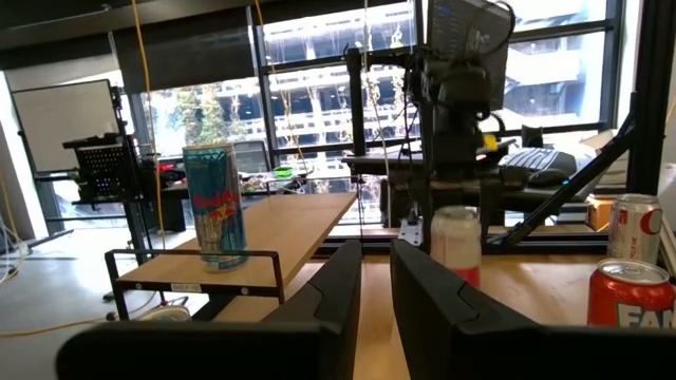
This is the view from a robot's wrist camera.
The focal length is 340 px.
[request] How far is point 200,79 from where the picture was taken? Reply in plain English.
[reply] The range from the camera to point 200,79 is 3.36 meters.
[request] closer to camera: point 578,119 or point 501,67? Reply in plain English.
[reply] Between point 578,119 and point 501,67, the lens is nearest to point 501,67.
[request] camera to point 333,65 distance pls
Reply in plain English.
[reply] The distance from the camera to point 333,65 is 3.20 meters.
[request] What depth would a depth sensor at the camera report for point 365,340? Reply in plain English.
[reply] Point 365,340 appears at a camera distance of 0.46 meters.
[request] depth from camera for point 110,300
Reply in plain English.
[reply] Point 110,300 lies at roughly 2.43 meters from the camera.
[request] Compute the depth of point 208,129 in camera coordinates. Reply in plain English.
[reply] Point 208,129 sits 3.46 meters from the camera.
